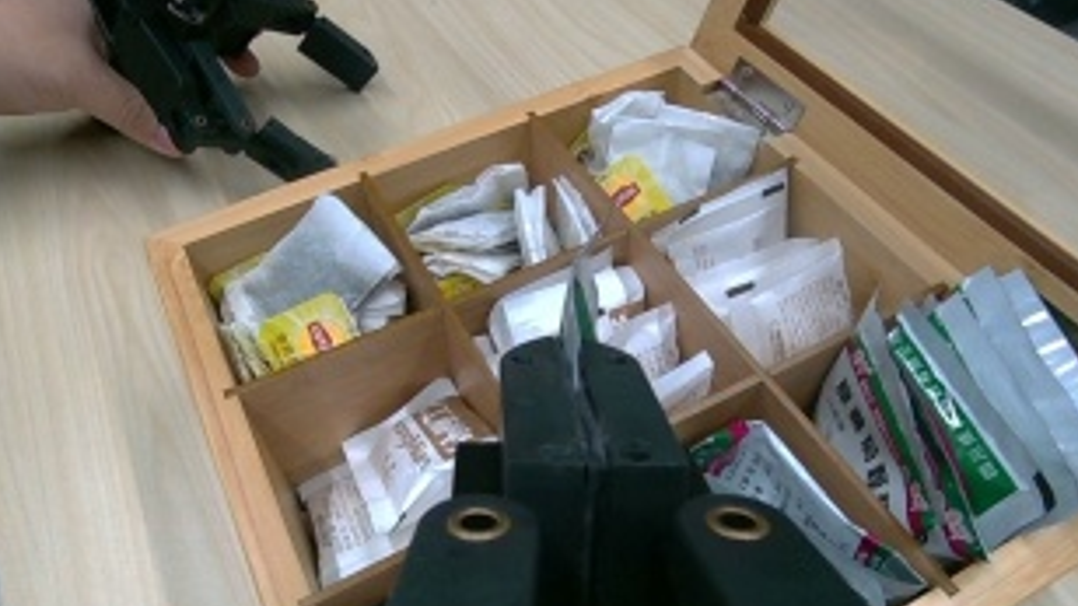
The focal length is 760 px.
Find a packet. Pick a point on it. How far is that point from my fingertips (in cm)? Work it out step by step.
Where the fingertips would meet: at (555, 394), depth ≈ 11.2 cm
Packet: at (400, 453), depth ≈ 23.8 cm
Ahead = object depth - fingertip depth = 23.8 - 11.2 = 12.6 cm
Right of the fingertips ≈ -3.8 cm
Down from the fingertips ≈ 2.6 cm
Straight-line distance = √(ahead² + right² + down²) = √(12.6² + (-3.8)² + 2.6²) = 13.4 cm
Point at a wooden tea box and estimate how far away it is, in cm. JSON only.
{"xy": [932, 201], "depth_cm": 24.6}
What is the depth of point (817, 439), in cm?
20.6
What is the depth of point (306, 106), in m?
0.428
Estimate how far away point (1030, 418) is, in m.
0.192
